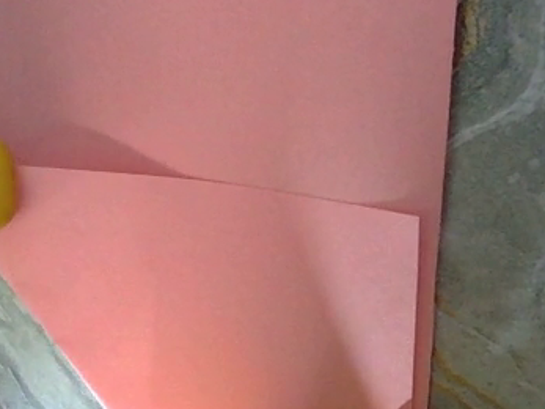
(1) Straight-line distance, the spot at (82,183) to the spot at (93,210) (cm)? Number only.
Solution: 0.5
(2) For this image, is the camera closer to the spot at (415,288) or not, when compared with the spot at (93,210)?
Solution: Yes.
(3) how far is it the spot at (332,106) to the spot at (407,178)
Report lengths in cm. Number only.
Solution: 1.5
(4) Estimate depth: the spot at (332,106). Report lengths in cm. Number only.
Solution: 8.8
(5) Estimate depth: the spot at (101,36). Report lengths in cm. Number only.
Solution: 10.8
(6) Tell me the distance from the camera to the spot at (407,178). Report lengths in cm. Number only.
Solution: 8.3
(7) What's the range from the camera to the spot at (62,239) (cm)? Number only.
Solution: 11.4
